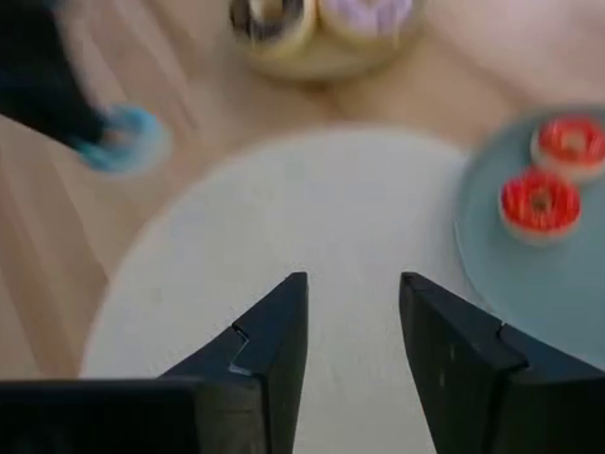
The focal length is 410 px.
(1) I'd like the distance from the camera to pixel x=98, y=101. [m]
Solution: 0.414 m.
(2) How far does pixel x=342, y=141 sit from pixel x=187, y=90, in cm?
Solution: 16.6 cm.
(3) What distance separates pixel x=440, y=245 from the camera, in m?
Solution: 0.282 m.
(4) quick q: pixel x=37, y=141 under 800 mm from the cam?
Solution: Yes.
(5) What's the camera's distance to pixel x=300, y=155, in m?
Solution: 0.336 m.
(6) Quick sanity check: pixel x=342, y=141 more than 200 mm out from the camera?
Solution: Yes.
